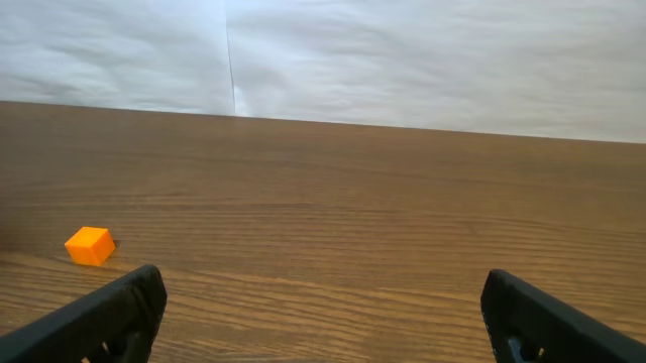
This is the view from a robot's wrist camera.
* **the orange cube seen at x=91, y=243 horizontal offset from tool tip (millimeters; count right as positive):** -222
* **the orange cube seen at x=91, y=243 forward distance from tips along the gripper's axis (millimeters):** 170
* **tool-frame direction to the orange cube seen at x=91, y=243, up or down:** down
